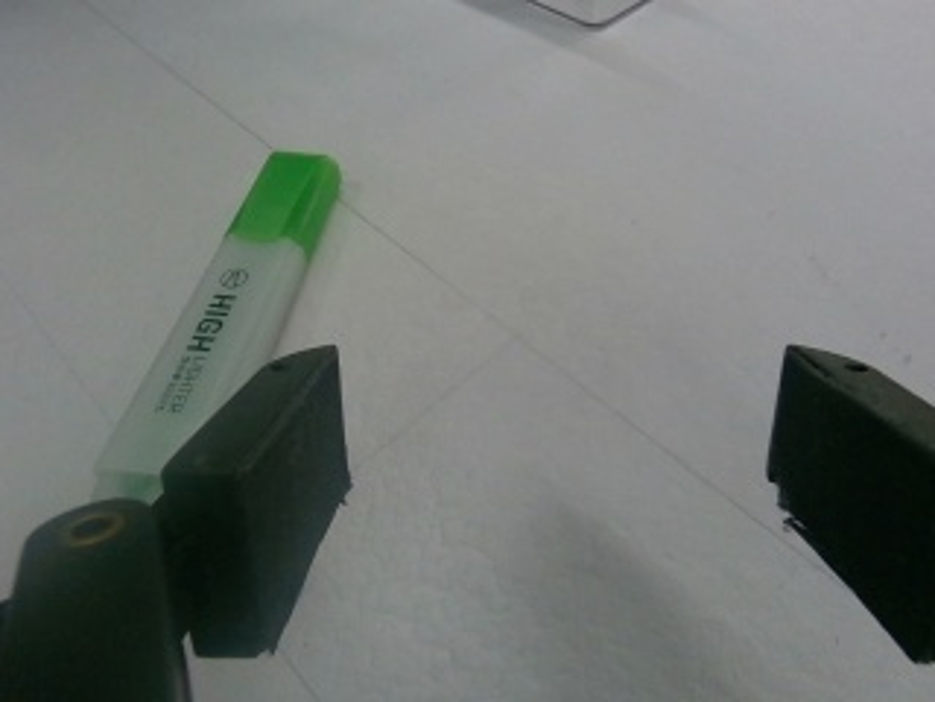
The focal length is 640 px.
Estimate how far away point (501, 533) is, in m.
0.145
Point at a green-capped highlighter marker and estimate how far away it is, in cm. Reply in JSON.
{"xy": [226, 334], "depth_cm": 15.7}
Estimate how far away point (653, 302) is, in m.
0.187
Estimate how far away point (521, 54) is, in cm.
26.7
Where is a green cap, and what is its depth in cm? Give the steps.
Pixel: (284, 212)
Endpoints: (255, 184), (325, 216)
Size in pixels = √((325 - 255)² + (216 - 184)²) = 77 px
True size ≈ 2.2 cm
Depth = focal length × true size / size in pixels = 640 × 2.2 / 77 = 18.3 cm
